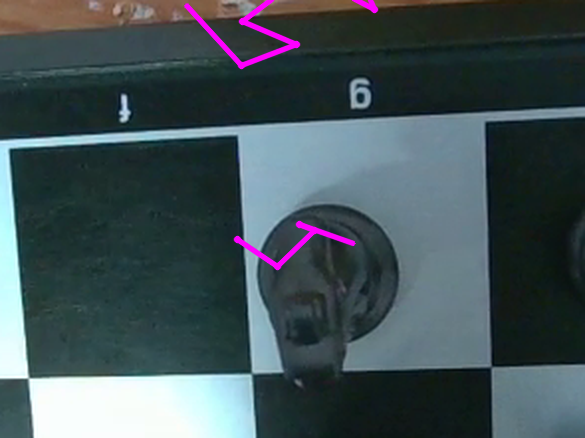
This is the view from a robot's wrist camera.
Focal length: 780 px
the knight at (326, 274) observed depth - 3 inches
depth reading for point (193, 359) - 4 inches
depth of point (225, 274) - 4 inches
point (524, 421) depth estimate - 4 inches
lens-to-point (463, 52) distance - 4 inches
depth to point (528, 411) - 4 inches
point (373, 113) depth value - 4 inches
